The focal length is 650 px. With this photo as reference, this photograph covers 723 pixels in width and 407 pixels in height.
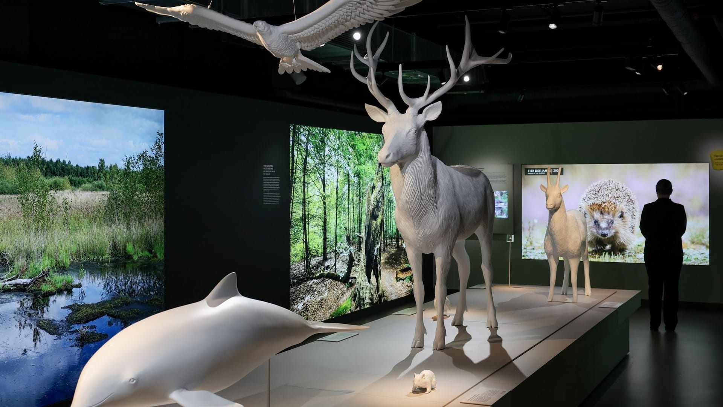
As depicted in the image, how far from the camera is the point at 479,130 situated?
33.1 feet

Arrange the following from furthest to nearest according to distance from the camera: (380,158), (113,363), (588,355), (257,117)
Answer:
(257,117), (588,355), (380,158), (113,363)

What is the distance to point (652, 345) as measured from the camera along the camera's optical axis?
22.7 ft

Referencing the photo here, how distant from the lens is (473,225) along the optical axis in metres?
4.70

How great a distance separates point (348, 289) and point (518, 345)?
152 inches

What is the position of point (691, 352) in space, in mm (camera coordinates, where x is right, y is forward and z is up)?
(3317, 6547, -1502)

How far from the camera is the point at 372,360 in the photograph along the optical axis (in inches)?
158

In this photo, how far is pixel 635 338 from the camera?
7.27m

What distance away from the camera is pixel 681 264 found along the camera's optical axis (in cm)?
800

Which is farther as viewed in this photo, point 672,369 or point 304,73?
point 304,73

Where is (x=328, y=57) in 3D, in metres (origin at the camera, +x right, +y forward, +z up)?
(-0.37, 7.17, 1.60)

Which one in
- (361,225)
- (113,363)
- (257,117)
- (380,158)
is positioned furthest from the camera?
(361,225)

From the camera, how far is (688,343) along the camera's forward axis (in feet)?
22.8

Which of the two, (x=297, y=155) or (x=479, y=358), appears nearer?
(x=479, y=358)

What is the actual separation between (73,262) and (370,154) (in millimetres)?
4652

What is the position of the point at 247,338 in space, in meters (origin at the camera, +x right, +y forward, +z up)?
(-0.39, 2.20, -0.46)

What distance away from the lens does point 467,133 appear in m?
10.2

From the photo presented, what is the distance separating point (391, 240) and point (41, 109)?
5.53 m

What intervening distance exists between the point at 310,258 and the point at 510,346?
3358 mm

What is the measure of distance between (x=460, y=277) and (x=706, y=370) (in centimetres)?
271

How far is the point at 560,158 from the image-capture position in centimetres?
966

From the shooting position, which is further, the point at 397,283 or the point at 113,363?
the point at 397,283

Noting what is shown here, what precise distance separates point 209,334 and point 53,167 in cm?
305
